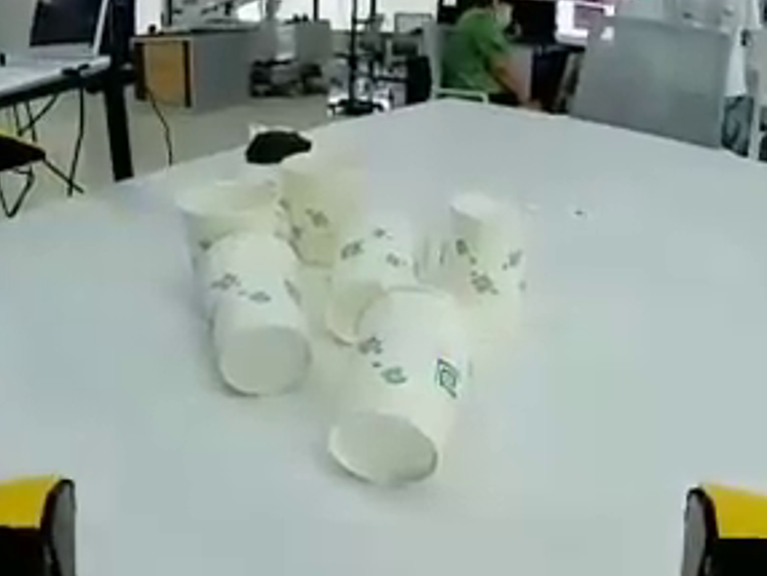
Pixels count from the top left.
Suppose the black mouse were placed in the paper cup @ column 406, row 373's spot. Would it appear larger in the camera image than it does now?
=> yes
For someone being photographed and looking back at this camera, is the black mouse on their right or left?
=> right
Cropping away the lower part of the picture bit by bit, which of the black mouse or the paper cup is the last to remain?
=> the black mouse
To make the black mouse bump the paper cup by a sideways shove, should the shove go leftward or rightward, as the camera sees it?
=> rightward
